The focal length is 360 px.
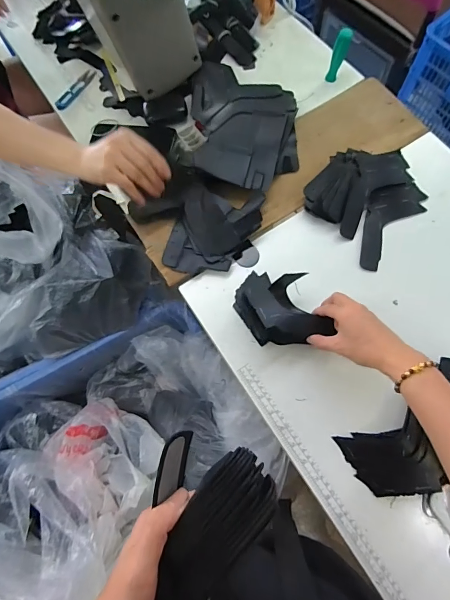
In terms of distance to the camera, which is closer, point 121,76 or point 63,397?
point 121,76

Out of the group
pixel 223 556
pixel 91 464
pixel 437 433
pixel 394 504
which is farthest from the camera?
pixel 91 464

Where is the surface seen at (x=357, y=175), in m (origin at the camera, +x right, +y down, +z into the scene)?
(0.220, -0.207, 0.596)

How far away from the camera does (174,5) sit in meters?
0.588

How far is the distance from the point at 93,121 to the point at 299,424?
0.692 metres

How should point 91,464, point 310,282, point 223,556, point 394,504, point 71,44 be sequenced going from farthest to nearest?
1. point 71,44
2. point 91,464
3. point 310,282
4. point 394,504
5. point 223,556

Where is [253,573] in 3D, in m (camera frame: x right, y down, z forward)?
(0.030, 0.279, 0.366)

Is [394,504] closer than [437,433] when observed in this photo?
No

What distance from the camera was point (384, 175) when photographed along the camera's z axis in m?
0.600

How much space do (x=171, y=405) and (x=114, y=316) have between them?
221mm

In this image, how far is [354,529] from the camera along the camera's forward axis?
476 millimetres

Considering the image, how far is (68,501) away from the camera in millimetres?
638

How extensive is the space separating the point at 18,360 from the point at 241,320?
1.899ft

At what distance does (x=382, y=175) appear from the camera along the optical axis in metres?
0.600

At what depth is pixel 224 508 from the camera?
0.247 meters

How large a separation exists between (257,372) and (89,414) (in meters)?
0.418

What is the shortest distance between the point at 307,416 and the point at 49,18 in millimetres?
1042

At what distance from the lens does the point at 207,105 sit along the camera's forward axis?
0.676m

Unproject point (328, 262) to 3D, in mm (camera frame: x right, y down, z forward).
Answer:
(171, -62, 592)

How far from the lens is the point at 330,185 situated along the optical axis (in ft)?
1.972

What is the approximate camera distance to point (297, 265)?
1.959 ft

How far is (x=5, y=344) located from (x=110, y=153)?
0.488 m

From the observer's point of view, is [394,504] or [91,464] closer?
[394,504]
